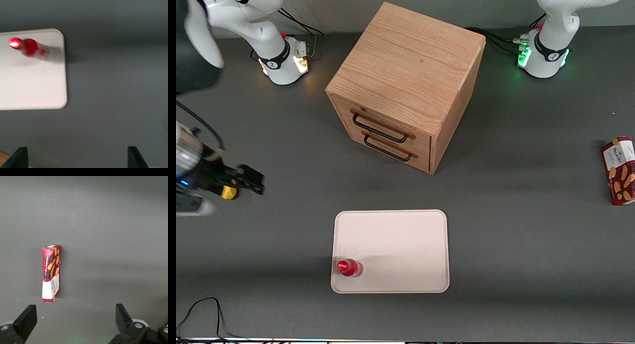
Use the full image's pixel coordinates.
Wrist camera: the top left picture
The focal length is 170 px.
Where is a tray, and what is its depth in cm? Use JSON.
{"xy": [1, 83], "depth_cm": 59.8}
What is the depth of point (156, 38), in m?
0.54
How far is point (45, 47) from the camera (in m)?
0.55
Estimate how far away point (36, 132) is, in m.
0.60
